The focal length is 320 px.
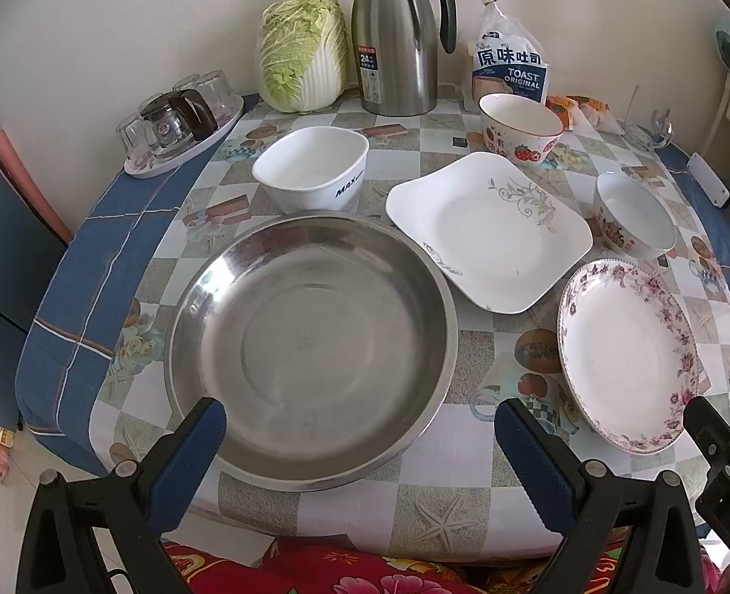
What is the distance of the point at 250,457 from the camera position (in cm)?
19.6

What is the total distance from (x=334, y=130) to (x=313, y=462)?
0.323 meters

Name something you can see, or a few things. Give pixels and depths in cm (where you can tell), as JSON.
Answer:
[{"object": "white square bowl", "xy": [313, 168], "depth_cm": 35.9}, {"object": "strawberry bowl", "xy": [518, 129]}, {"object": "steel thermos jug", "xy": [394, 35], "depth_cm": 32.9}, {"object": "white square plate", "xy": [487, 228], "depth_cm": 29.6}, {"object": "floral round plate", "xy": [627, 352], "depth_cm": 21.3}, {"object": "cabbage", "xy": [303, 51], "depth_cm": 34.9}]

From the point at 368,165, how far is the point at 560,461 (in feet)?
1.225

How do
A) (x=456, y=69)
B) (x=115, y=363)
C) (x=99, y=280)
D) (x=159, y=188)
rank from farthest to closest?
(x=456, y=69)
(x=159, y=188)
(x=99, y=280)
(x=115, y=363)

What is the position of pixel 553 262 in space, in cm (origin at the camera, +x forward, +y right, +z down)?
(25.8, 17.4, -3.3)

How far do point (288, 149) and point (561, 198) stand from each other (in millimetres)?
328

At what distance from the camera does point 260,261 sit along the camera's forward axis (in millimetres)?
297

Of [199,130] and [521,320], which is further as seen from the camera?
[199,130]

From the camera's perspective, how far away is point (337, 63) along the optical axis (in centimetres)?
39.3

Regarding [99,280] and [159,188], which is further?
[159,188]

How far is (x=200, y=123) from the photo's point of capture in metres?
0.428

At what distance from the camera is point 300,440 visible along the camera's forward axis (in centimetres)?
21.5

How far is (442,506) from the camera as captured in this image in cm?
18.0

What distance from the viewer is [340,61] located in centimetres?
39.4

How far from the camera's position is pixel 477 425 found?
208mm

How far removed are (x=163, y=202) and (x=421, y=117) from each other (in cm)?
41.1

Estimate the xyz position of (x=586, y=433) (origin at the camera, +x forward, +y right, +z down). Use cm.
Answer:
(19.1, 17.8, 10.6)
